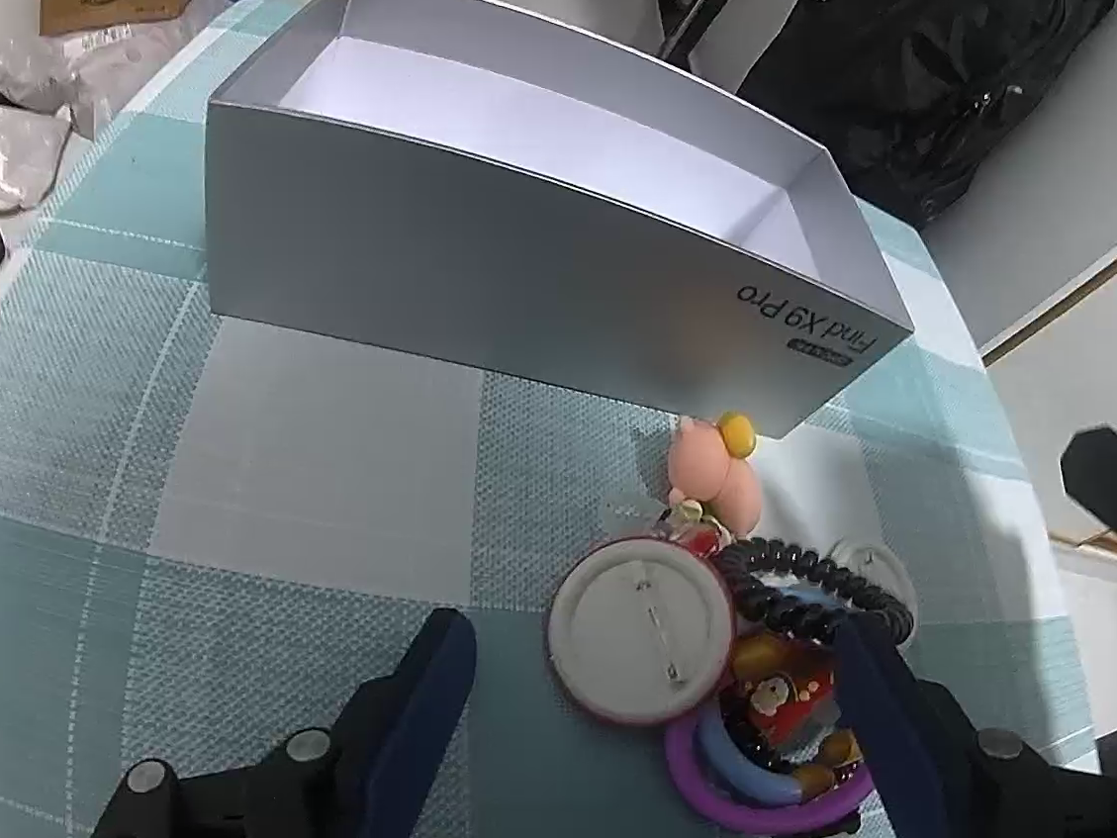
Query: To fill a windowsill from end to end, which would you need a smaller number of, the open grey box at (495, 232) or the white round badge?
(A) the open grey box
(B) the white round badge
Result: A
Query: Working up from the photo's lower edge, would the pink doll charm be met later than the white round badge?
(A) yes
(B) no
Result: A
